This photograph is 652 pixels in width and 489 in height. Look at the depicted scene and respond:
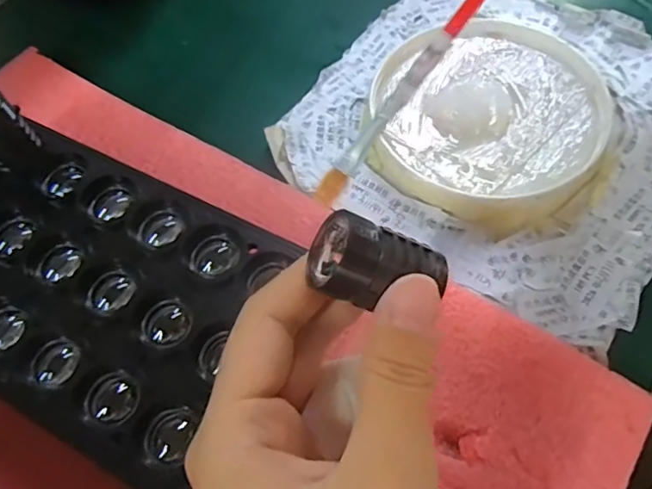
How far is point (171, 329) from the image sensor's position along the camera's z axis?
200mm

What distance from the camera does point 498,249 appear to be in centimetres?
25.1

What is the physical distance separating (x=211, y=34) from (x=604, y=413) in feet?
1.017

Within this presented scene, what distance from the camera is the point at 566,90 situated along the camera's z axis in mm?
279

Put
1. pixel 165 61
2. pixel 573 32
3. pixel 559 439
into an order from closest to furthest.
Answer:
pixel 559 439 → pixel 573 32 → pixel 165 61

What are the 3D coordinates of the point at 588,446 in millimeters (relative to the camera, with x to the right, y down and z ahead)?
(99, 76, 202)

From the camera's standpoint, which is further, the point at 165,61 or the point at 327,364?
the point at 165,61

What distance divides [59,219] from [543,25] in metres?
0.288

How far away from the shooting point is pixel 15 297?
20.6cm

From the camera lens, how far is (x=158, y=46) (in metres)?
0.352

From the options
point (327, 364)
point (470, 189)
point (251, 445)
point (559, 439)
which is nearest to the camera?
point (251, 445)

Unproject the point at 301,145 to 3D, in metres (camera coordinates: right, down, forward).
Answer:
(-0.013, -0.053, 0.287)

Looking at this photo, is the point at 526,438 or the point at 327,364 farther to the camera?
the point at 526,438

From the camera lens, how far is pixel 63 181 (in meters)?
0.235

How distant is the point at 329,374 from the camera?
17.1cm

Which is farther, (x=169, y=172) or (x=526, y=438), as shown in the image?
(x=169, y=172)

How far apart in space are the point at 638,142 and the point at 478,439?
6.98 inches

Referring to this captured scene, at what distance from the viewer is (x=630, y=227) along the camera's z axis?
25.2 cm

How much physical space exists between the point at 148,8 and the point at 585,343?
338 millimetres

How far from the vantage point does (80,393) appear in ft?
0.612

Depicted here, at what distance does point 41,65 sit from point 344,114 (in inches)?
7.18

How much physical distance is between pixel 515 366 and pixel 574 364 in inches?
0.92

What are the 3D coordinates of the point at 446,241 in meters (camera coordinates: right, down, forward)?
(0.058, -0.001, 0.256)
